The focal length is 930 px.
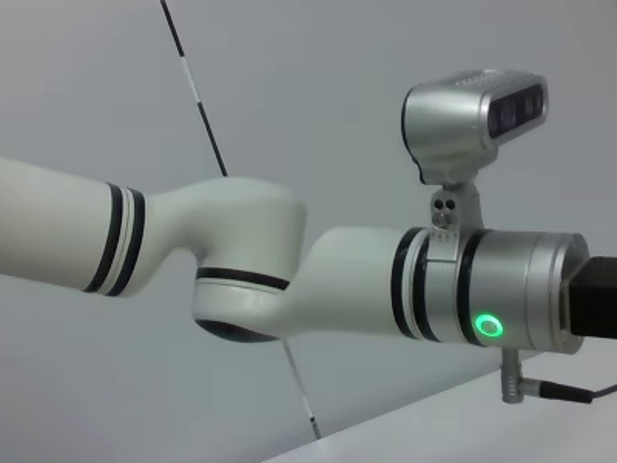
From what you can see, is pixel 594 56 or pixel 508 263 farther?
pixel 594 56

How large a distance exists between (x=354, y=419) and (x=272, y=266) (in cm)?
38.2

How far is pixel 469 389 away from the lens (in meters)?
0.872

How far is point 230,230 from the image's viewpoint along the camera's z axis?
556mm

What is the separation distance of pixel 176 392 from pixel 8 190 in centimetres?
40.4

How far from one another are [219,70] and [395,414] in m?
0.356

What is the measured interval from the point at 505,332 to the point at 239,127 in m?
0.440

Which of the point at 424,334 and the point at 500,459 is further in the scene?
the point at 500,459

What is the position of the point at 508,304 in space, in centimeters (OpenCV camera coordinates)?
(9.9, 3.6, 46.2)

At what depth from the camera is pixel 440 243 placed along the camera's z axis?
48.5cm

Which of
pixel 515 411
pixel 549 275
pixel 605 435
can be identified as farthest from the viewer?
pixel 515 411

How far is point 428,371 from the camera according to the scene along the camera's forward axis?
2.955 feet

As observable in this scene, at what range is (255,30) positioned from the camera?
0.845 metres

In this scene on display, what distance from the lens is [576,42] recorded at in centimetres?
88.6

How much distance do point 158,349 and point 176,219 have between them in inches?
13.25

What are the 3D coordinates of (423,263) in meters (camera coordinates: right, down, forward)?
(0.060, 0.017, 0.486)

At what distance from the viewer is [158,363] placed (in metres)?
0.864

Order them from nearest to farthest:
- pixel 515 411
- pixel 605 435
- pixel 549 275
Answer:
pixel 549 275 < pixel 605 435 < pixel 515 411

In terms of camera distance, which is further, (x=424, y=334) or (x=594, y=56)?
(x=594, y=56)

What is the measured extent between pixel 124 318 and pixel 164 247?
1.051 ft

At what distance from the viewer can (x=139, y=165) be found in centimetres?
84.4

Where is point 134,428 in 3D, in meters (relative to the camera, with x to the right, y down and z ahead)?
(-0.161, 0.182, 0.866)

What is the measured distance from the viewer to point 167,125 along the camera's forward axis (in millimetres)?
844
